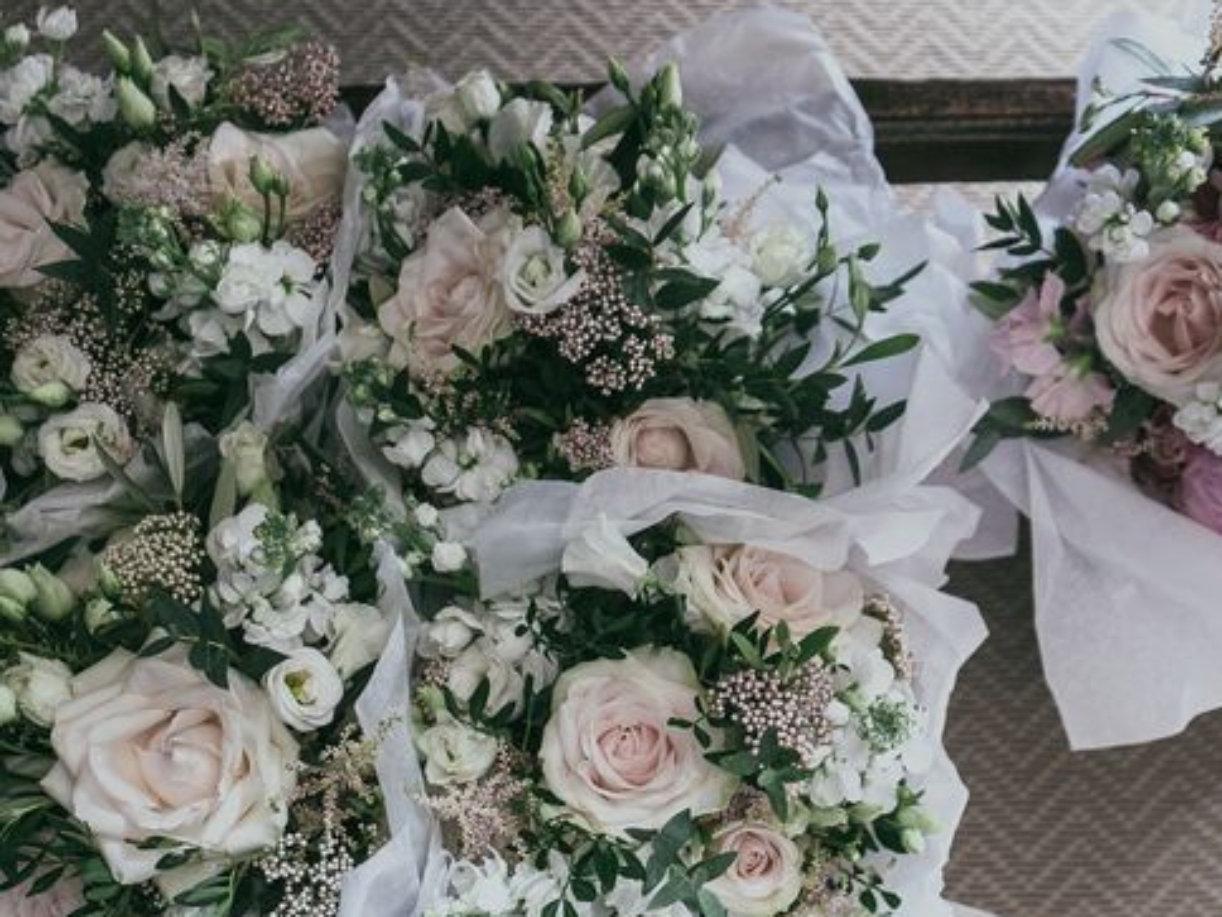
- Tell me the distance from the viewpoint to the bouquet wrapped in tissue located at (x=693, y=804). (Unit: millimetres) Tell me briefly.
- Roughly 976 millimetres.
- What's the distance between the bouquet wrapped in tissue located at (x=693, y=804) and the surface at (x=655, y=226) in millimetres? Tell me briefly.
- They're about 217 millimetres apart.
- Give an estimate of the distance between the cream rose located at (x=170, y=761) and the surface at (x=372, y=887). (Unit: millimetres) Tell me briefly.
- Around 95 millimetres.
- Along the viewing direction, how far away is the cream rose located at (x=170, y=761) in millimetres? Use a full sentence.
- The camera is 955 millimetres from the cream rose located at (x=170, y=761).
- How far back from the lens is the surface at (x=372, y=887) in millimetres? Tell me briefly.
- Estimated at 995 millimetres.
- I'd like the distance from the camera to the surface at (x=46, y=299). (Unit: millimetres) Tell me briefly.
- It's roughly 1042 millimetres from the lens.
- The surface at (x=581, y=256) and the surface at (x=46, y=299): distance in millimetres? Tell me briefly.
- About 210 millimetres, straight-line.
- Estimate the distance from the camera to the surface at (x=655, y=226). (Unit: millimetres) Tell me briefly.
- 1013 millimetres or so.
